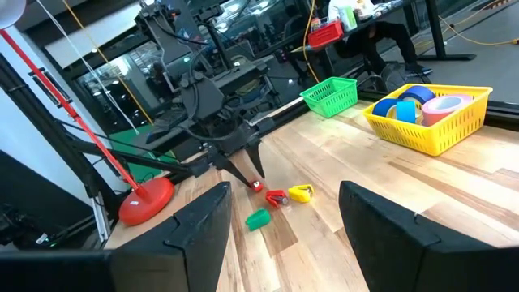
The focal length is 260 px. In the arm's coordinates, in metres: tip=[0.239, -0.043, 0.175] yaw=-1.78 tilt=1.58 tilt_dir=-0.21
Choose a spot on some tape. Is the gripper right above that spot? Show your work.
Tape: at (406, 108)
Spot straight below the gripper: below the picture
Gap right in the picture ≈ 0.173 m
Gap up in the picture ≈ 0.303 m
Picture right, in the arm's axes = (cos(yaw), sin(yaw)) = (cos(-1.78), sin(-1.78)) = (-0.208, -0.978)
Picture up, in the arm's axes = (-sin(yaw), cos(yaw)) = (0.978, -0.208)
Move = gap right × picture right + gap up × picture up = 0.173 × (-0.208, -0.978) + 0.303 × (0.978, -0.208) = (0.260, -0.232) m
Target = tip + move = (0.239, -0.043) + (0.260, -0.232) = (0.499, -0.275) m
Length of the move = √(0.260² + (-0.232)²) = 0.348 m
Lined up (within 0.02 m)? 0.348 ≥ 0.02, so no
